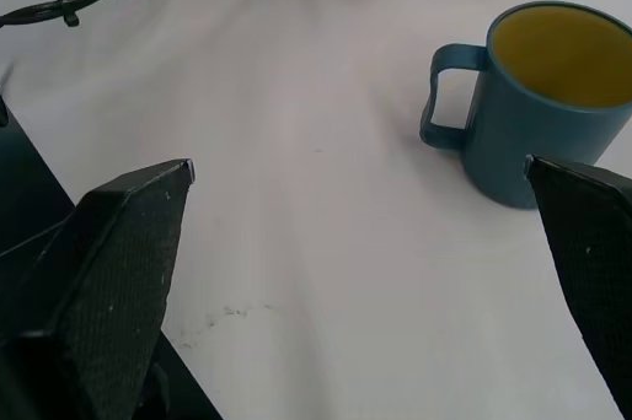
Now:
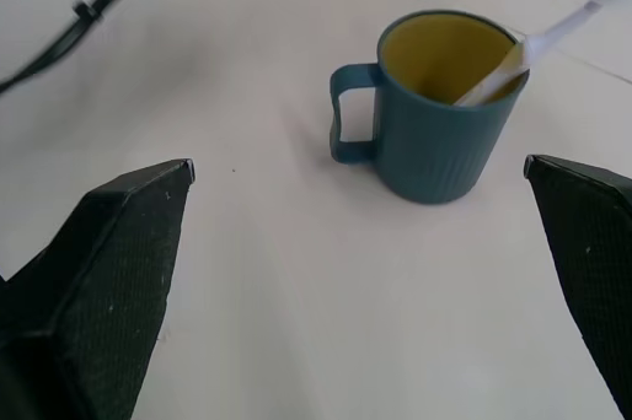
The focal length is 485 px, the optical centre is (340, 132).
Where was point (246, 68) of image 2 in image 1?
[332, 47]
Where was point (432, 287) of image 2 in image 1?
[517, 292]
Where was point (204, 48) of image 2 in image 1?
[291, 24]
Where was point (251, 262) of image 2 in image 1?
[329, 243]
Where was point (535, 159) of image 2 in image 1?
on the gripper
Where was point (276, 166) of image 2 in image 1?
[358, 149]
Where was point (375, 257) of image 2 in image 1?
[458, 252]
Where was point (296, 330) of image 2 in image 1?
[372, 319]
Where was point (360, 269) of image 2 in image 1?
[441, 264]
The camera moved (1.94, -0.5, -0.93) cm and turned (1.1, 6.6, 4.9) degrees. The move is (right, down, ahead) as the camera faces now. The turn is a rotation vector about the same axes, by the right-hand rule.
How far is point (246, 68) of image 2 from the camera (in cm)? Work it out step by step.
In image 1: (332, 47)
Lens distortion: small
With the camera's turn undone = (332, 47) rotated by (-1.1, -6.6, -4.9) degrees = (269, 59)
Parallax in x = 269 − 246 = 23 px
Pixels from centre = 269 − 340 = -71 px
Depth = (focal length × move right − pixels from centre × move ahead) ÷ parallax = (485 × 1.94 − (-71) × (-0.93)) ÷ 23 = (940.9 − 66.03) ÷ 23 = 874.87 ÷ 23 = 38.0 cm
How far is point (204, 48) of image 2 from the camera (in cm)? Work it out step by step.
In image 1: (291, 24)
Lens distortion: small
With the camera's turn undone = (291, 24) rotated by (-1.1, -6.6, -4.9) degrees = (225, 39)
Parallax in x = 225 − 204 = 21 px
Pixels from centre = 225 − 340 = -115 px
Depth = (focal length × move right − pixels from centre × move ahead) ÷ parallax = (485 × 1.94 − (-115) × (-0.93)) ÷ 21 = (940.9 − 106.95) ÷ 21 = 833.95 ÷ 21 = 39.7 cm
